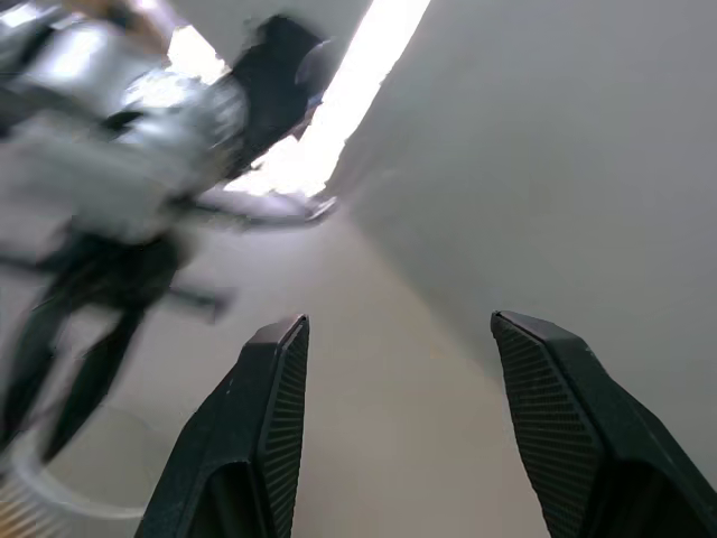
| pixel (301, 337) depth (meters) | 0.091 |
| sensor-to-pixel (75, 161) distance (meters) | 0.167 |
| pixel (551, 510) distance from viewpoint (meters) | 0.073 |
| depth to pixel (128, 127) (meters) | 0.205 |
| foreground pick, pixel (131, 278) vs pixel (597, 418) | pixel (597, 418) |
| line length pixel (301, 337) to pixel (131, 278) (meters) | 0.155 |
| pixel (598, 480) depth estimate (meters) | 0.062 |
